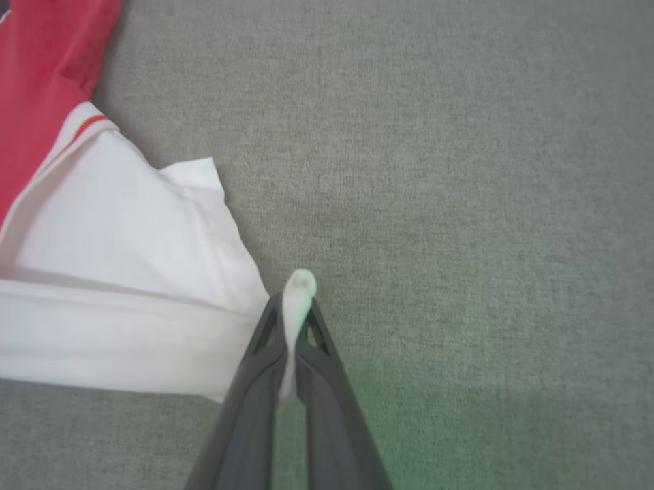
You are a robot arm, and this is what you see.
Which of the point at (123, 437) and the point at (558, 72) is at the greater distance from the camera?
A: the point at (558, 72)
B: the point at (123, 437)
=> A
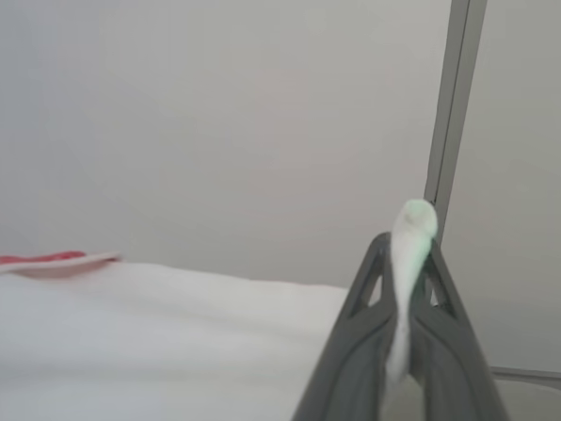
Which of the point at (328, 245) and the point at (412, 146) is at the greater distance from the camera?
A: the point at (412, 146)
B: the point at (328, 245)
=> B
